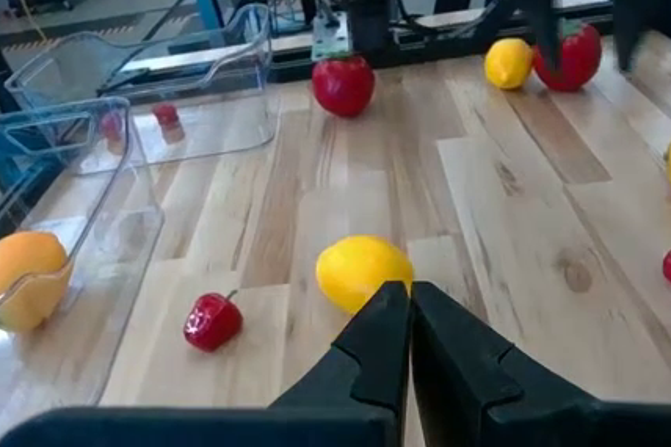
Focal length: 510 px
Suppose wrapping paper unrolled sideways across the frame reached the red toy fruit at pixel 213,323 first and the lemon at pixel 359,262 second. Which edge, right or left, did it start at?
left
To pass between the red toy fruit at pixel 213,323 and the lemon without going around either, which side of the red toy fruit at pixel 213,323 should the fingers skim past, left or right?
right
